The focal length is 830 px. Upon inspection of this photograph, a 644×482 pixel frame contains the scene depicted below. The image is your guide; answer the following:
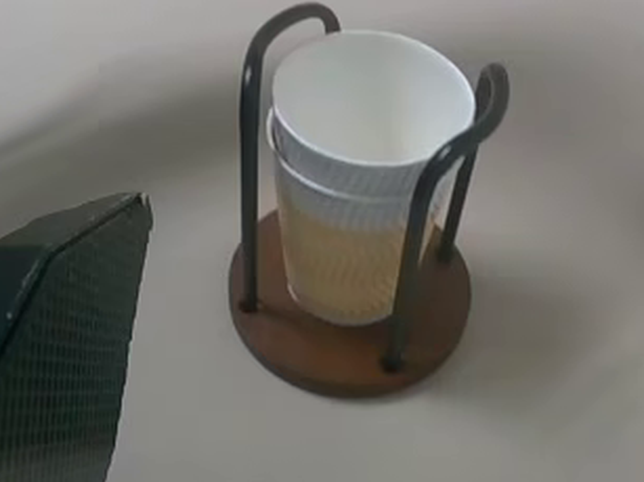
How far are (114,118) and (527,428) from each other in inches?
9.99

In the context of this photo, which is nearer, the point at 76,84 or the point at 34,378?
the point at 34,378

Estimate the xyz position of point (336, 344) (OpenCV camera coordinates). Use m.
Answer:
(0.006, 0.040, 0.335)

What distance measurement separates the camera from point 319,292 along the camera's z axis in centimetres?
32.0

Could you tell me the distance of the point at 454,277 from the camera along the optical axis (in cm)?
35.8

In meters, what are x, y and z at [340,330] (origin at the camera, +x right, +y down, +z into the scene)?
(0.008, 0.035, 0.338)

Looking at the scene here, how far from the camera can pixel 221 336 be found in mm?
346

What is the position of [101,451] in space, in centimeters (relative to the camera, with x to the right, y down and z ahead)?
(-2.2, 2.1, 8.8)

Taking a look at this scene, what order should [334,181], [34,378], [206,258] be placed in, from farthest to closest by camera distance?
[206,258] > [334,181] > [34,378]

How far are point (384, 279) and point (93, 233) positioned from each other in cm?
22.8

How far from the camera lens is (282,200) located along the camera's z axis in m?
0.296

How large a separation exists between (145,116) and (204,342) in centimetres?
14.4

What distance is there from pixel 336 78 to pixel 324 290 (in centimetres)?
8.1

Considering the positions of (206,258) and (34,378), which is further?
(206,258)

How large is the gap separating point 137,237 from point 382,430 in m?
0.239

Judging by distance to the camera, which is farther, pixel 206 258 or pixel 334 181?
pixel 206 258

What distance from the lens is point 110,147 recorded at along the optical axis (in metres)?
0.418

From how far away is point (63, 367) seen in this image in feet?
0.255

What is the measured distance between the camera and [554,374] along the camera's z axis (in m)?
0.341

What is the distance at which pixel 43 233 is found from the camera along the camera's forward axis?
0.267 ft

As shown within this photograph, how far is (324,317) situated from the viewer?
13.19 inches

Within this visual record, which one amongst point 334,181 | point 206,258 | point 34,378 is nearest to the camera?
point 34,378

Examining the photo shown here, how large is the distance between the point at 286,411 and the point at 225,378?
2.8 cm
